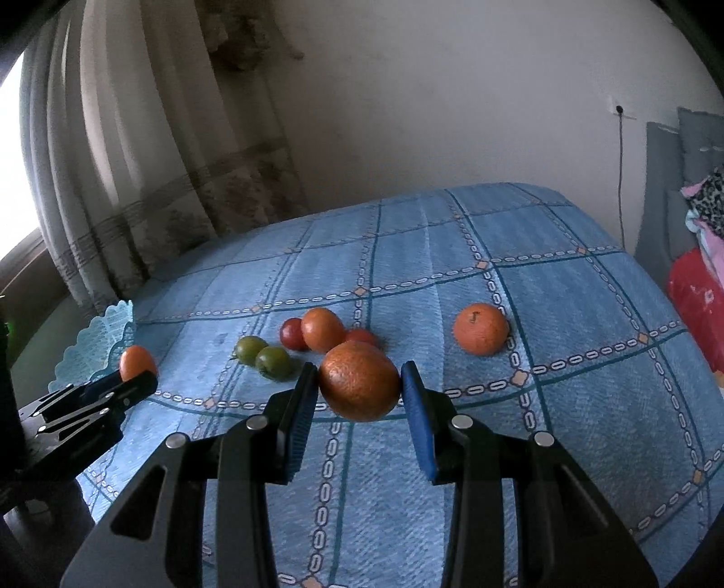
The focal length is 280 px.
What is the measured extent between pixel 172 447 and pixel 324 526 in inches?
4.56

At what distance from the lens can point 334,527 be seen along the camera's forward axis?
121 mm

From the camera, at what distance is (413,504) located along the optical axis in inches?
4.81

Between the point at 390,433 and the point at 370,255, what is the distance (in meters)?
0.22

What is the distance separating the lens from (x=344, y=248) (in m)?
0.37

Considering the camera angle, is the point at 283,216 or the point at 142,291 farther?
the point at 283,216

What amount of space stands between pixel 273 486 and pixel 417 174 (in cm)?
113.2

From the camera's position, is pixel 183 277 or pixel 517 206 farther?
pixel 183 277

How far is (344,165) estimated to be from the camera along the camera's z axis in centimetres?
106.7

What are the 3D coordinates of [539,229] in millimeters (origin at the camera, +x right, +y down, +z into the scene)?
(218, -84, 279)

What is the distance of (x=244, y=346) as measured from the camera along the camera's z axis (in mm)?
234

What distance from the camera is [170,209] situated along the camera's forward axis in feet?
1.87

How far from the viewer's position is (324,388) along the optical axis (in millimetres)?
112

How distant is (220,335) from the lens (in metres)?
0.29

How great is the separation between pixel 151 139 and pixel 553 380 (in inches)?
33.06

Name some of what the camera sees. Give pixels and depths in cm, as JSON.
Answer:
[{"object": "dimpled orange", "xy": [360, 381], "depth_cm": 10.7}]

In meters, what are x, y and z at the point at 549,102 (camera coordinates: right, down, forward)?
(0.762, -0.787, 0.707)
